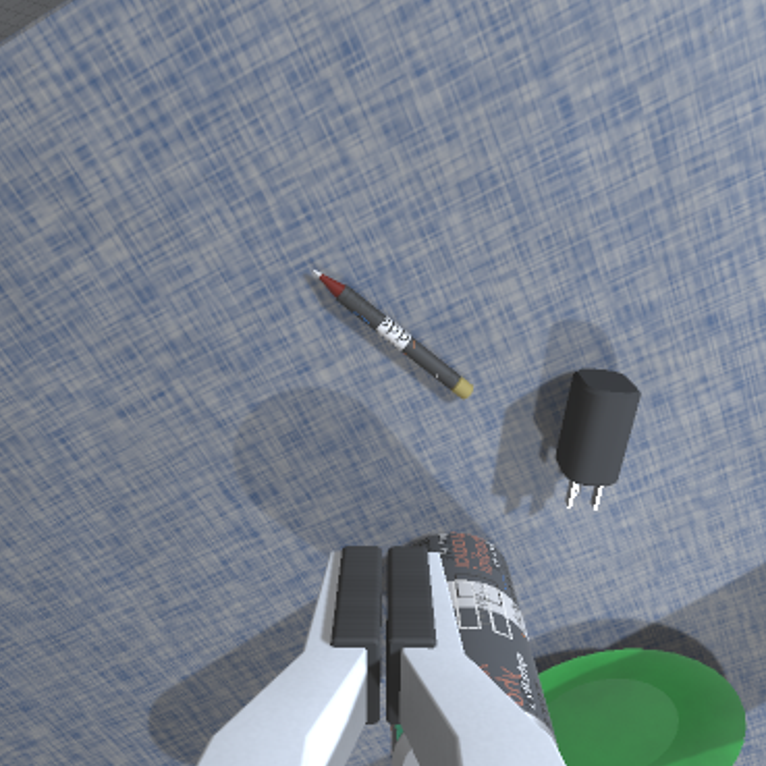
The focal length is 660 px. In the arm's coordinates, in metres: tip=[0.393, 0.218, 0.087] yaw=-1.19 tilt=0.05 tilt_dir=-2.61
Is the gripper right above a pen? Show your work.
Pen: at (397, 337)
Where the gripper would land: (384, 330)
Gap right in the picture ≈ 0.005 m
Gap up in the picture ≈ -0.003 m
Picture right, in the arm's axes = (cos(yaw), sin(yaw)) = (cos(-1.19), sin(-1.19)) = (0.372, -0.928)
Picture up, in the arm's axes = (-sin(yaw), cos(yaw)) = (0.928, 0.372)
Move = gap right × picture right + gap up × picture up = 0.005 × (0.372, -0.928) + (-0.003) × (0.928, 0.372) = (-0.001, -0.006) m
New position = tip + move = (0.393, 0.218) + (-0.001, -0.006) = (0.392, 0.212) m
Length of the move = √((-0.001)² + (-0.006)²) = 0.006 m
Lined up (within 0.02 m)? 0.006 < 0.02, so yes
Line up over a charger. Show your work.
Charger: at (596, 430)
Where the gripper would land: (384, 330)
Gap right in the picture ≈ 0.093 m
Gap up in the picture ≈ -0.036 m
Picture right, in the arm's axes = (cos(yaw), sin(yaw)) = (cos(-1.19), sin(-1.19)) = (0.372, -0.928)
Picture up, in the arm's axes = (-sin(yaw), cos(yaw)) = (0.928, 0.372)
Move = gap right × picture right + gap up × picture up = 0.093 × (0.372, -0.928) + (-0.036) × (0.928, 0.372) = (0.001, -0.100) m
New position = tip + move = (0.393, 0.218) + (0.001, -0.100) = (0.394, 0.118) m
Length of the move = √(0.001² + (-0.100)²) = 0.100 m
Lined up before the move (within 0.02 m)? 0.100 ≥ 0.02, so no
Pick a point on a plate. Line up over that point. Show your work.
Plate: at (642, 731)
Where the gripper would land: (384, 330)
Gap right in the picture ≈ 0.165 m
Gap up in the picture ≈ -0.260 m
Picture right, in the arm's axes = (cos(yaw), sin(yaw)) = (cos(-1.19), sin(-1.19)) = (0.372, -0.928)
Picture up, in the arm's axes = (-sin(yaw), cos(yaw)) = (0.928, 0.372)
Move = gap right × picture right + gap up × picture up = 0.165 × (0.372, -0.928) + (-0.260) × (0.928, 0.372) = (-0.180, -0.250) m
New position = tip + move = (0.393, 0.218) + (-0.180, -0.250) = (0.213, -0.032) m
Length of the move = √((-0.180)² + (-0.250)²) = 0.308 m
Lined up before the move (within 0.02 m)? 0.308 ≥ 0.02, so no
